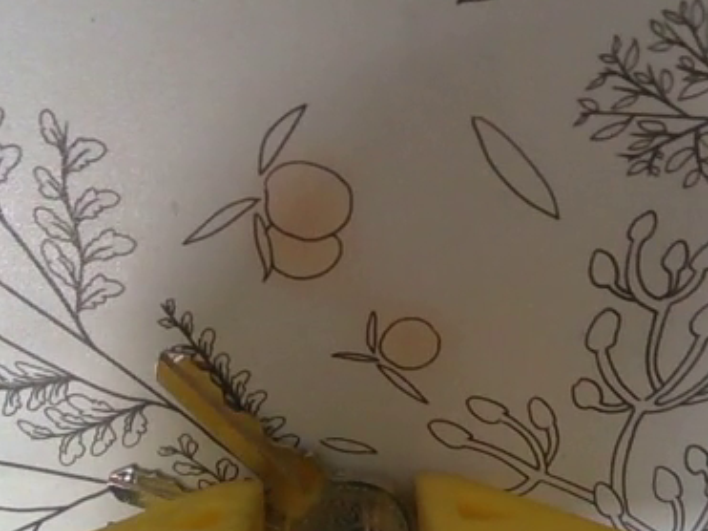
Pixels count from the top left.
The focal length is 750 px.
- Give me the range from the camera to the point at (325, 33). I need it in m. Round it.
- About 0.07 metres
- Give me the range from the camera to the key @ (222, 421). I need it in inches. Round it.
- About 4 inches
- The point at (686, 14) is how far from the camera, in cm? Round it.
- About 7 centimetres
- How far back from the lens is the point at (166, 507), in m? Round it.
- About 0.08 metres
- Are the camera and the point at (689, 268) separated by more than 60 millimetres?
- Yes
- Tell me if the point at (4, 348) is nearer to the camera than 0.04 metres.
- No
